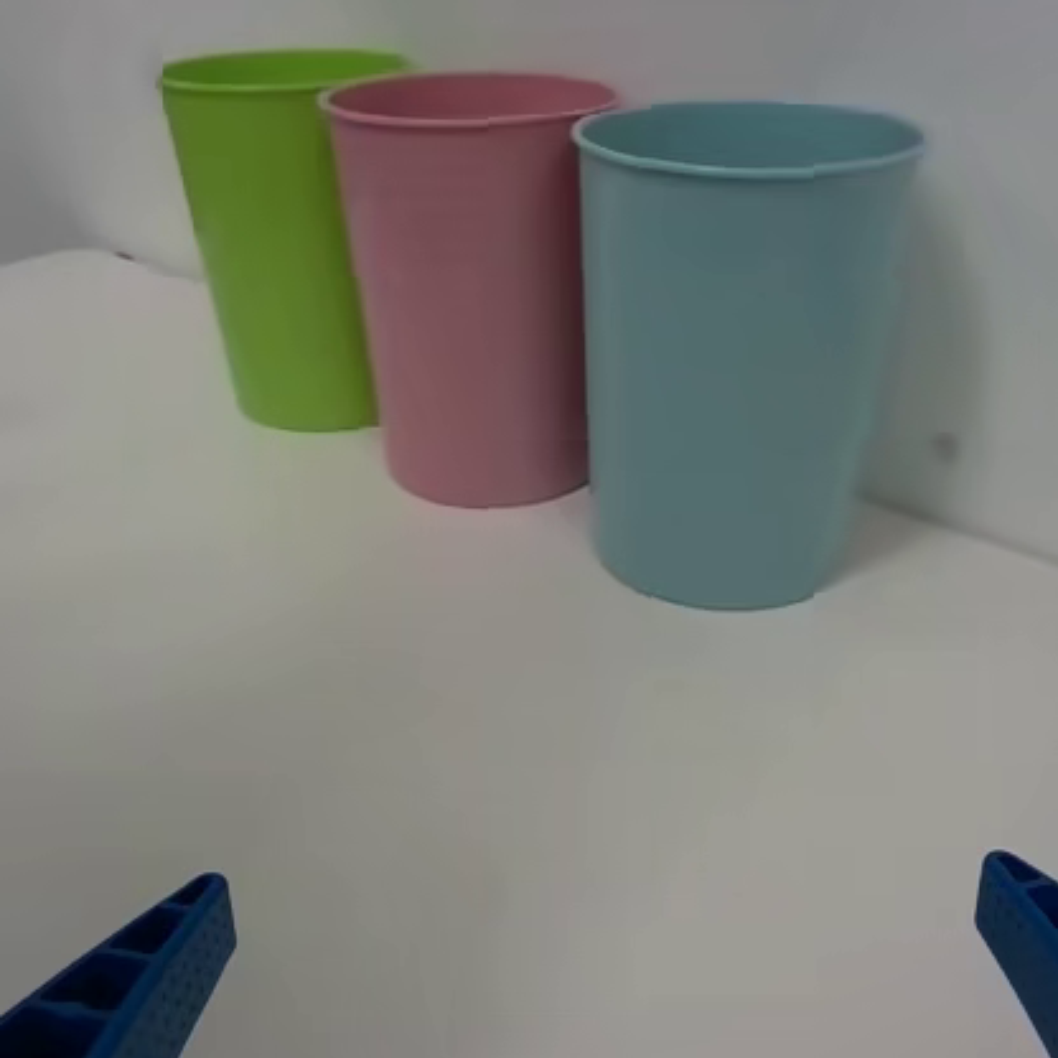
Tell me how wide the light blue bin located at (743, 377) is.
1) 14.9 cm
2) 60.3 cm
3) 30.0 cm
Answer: 1) 14.9 cm
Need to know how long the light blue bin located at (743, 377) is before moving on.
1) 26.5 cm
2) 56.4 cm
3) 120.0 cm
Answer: 1) 26.5 cm
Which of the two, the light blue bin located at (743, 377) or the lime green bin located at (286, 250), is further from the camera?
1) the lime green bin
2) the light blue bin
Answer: 1) the lime green bin
